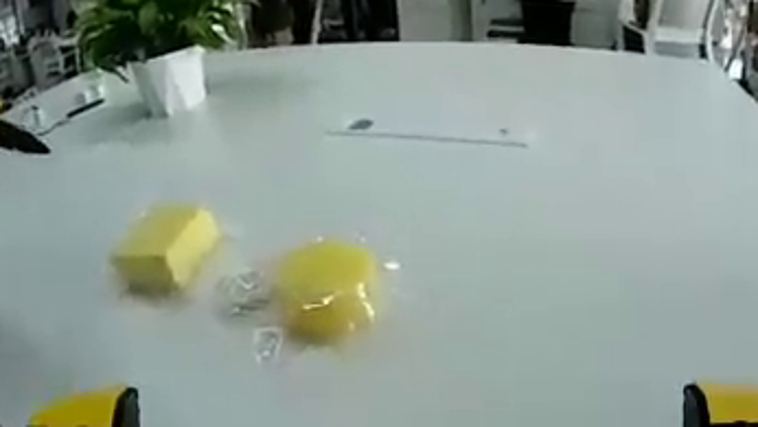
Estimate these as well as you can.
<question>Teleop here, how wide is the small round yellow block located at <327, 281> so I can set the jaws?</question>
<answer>About 7.4 cm</answer>
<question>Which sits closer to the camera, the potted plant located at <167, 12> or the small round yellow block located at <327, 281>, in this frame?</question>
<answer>The small round yellow block</answer>
